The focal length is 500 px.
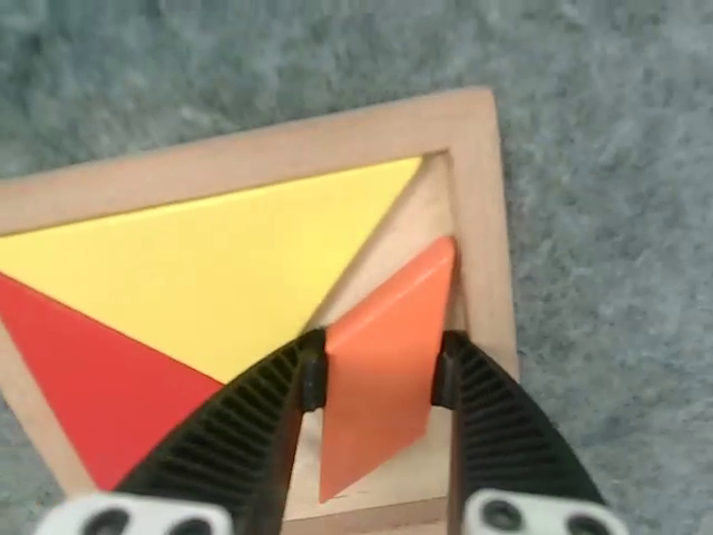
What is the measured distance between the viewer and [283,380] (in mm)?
109

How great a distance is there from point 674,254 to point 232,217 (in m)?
0.111

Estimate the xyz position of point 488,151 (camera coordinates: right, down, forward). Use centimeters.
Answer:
(3.0, -2.4, 11.1)

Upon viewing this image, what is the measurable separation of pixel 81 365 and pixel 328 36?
0.104m

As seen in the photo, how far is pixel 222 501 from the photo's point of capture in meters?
0.080

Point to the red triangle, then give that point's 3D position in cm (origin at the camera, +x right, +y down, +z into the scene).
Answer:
[101,380], at (-6.7, 3.2, 13.8)

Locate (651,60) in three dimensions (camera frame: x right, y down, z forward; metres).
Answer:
(0.064, -0.043, 0.109)

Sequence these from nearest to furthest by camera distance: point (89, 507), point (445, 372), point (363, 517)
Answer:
point (89, 507) < point (445, 372) < point (363, 517)

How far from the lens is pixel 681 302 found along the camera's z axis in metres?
0.135

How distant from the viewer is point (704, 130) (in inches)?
4.58

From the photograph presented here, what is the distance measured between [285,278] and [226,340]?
0.082ft

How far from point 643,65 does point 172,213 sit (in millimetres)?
109

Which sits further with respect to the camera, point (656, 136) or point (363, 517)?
point (363, 517)

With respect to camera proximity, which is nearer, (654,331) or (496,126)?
(496,126)

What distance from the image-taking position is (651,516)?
171 millimetres

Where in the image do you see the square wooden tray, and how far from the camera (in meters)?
(479, 223), 0.119 meters

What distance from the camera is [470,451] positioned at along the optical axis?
0.295ft

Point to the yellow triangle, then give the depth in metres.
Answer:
(224, 269), 0.124 metres

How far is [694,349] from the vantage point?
14.3cm

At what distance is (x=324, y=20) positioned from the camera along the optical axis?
0.100 meters
